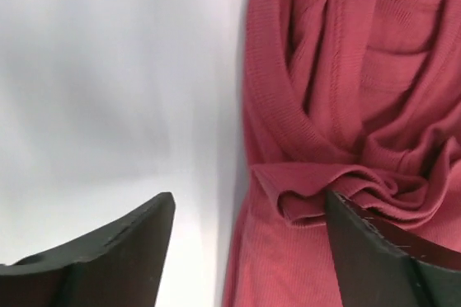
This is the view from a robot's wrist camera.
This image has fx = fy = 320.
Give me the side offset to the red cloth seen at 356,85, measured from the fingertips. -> 5.6 centimeters to the right
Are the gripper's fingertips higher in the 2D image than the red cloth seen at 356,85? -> no
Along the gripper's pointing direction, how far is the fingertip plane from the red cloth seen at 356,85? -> 4.8 centimeters
